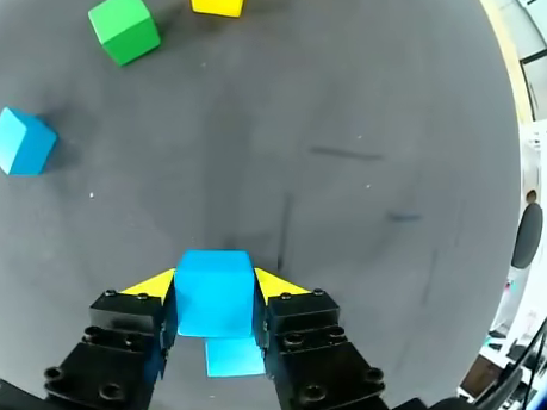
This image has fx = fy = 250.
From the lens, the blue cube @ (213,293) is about 9.4 cm away.
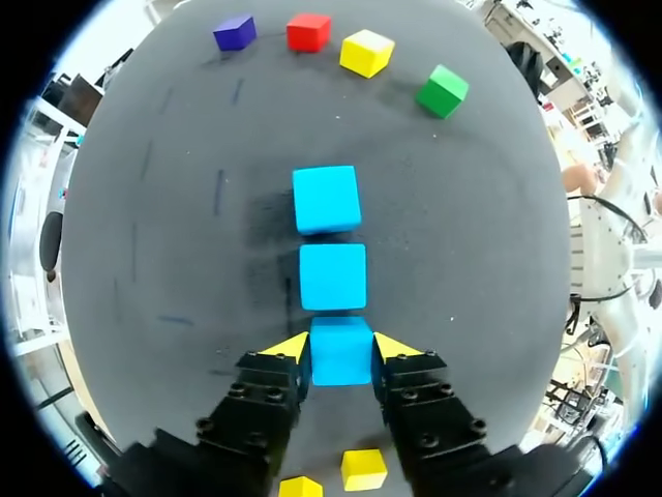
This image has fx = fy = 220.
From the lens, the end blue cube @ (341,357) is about 9.2 cm away.
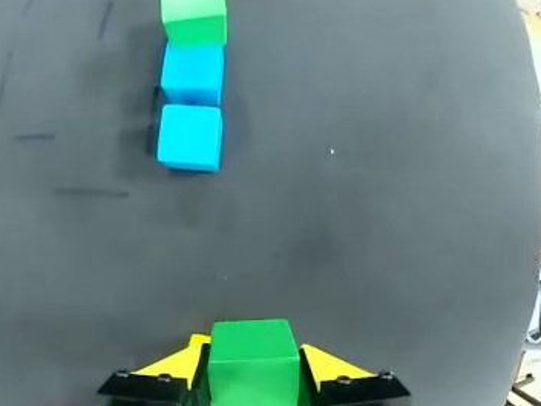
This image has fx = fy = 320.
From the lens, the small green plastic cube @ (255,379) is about 9.4 cm away.
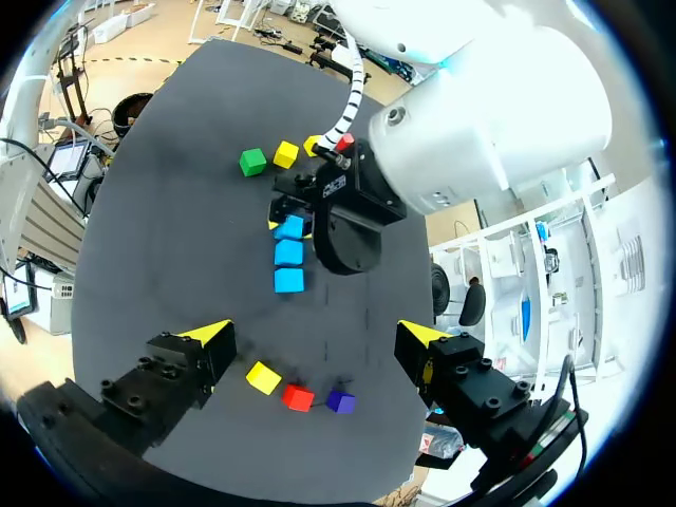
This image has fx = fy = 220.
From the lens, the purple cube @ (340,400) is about 27.2 cm away.
